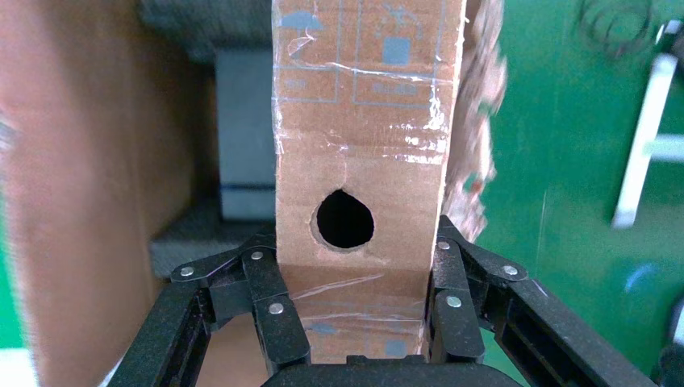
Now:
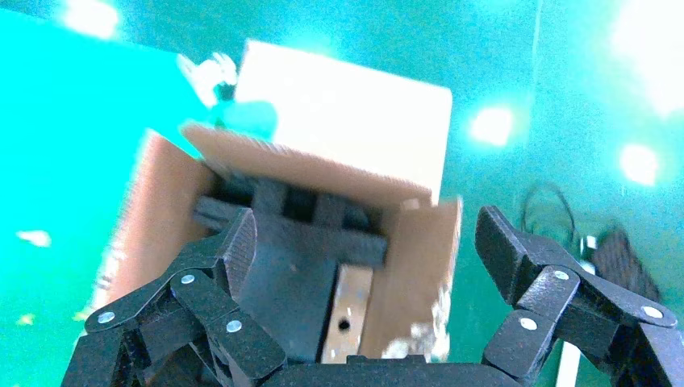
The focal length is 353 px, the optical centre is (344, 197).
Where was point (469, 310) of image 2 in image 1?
[507, 110]
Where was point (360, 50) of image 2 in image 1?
out of view
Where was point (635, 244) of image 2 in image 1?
out of view
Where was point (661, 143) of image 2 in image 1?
out of view
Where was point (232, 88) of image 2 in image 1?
out of view
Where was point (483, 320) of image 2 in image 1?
[526, 119]
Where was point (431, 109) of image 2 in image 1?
out of view
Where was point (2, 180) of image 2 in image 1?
out of view
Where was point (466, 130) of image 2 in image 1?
out of view
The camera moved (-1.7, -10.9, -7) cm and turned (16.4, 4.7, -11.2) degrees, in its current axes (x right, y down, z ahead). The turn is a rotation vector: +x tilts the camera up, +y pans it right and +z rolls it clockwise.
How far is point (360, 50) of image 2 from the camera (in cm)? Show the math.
Match in image 1: out of view, so can't triangulate
Depth by eye: about 48.3 cm
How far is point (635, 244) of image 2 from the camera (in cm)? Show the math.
Match in image 1: out of view, so can't triangulate
Depth by eye: about 55.2 cm
